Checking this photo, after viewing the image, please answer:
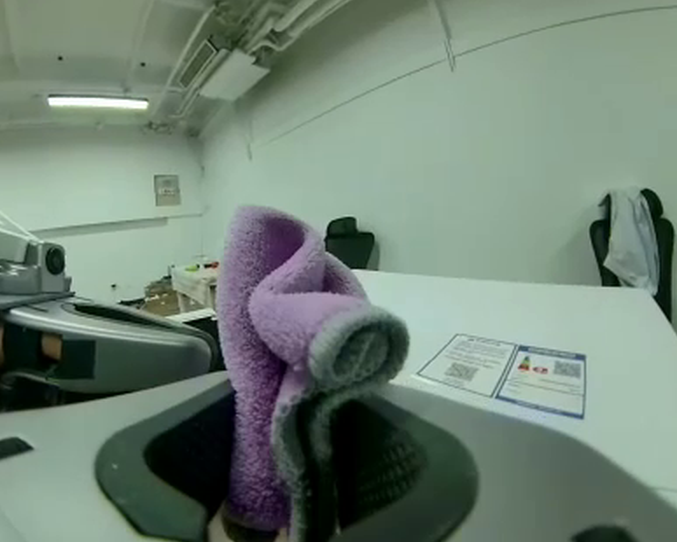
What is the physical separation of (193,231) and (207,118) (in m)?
2.104

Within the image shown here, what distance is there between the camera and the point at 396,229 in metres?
2.052

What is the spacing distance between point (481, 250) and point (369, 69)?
1.675 m

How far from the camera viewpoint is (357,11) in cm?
174.2

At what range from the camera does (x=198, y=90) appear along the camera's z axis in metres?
2.475

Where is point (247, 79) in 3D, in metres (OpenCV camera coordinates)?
(-0.987, -2.200, 2.457)

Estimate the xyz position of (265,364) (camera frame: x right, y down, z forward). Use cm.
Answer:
(-2.3, 3.1, 8.2)

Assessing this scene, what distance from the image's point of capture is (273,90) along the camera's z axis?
263.5 cm

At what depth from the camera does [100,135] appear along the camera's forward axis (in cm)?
287.9

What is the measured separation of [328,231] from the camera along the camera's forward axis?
90.60 inches

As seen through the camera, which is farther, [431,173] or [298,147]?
[298,147]

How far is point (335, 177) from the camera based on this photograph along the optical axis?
2.340 metres

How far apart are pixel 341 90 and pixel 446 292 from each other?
241.7 cm

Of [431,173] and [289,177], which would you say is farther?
[289,177]

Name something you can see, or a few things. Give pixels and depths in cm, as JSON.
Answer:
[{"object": "cloth", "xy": [279, 326], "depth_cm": 7.3}]

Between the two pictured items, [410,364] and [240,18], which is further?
[240,18]

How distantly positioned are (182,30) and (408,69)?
2.518m

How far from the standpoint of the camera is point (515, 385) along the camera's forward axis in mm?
132
